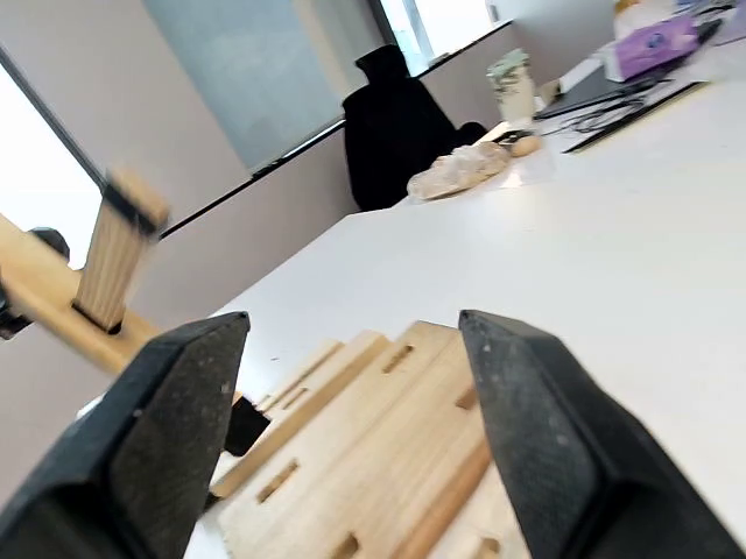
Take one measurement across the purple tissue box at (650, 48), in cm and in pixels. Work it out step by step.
Actual size ≈ 7.0 cm
Opposite edges: (641, 28), (657, 64)
Apparent size = √((657 - 641)² + (64 - 28)²) = 39 px
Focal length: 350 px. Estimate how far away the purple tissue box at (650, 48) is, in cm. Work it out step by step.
Distance from the camera = focal length · actual size / apparent size = 350 · 7.0 / 39 = 62.8 cm
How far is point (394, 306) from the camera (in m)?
0.447
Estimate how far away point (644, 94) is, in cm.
60.2
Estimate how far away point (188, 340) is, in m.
0.075
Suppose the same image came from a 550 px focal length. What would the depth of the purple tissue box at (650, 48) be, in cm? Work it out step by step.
Distance from the camera = focal length · actual size / apparent size = 550 · 7.0 / 39 = 98.7 cm
